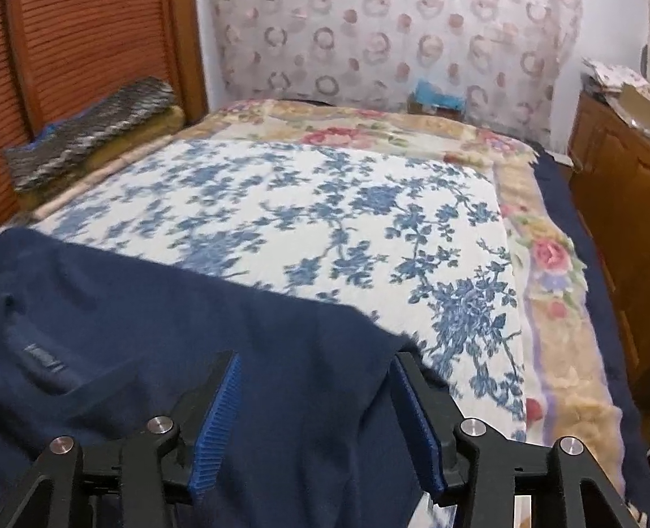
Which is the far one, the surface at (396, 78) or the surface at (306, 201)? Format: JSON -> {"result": "surface at (396, 78)"}
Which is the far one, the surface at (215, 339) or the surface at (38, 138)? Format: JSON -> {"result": "surface at (38, 138)"}
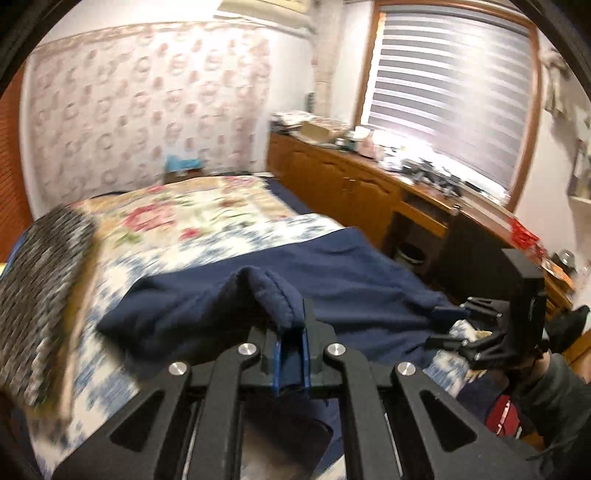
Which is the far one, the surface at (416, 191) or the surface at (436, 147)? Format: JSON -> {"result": "surface at (436, 147)"}
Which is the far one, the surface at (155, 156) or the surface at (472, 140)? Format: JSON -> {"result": "surface at (155, 156)"}
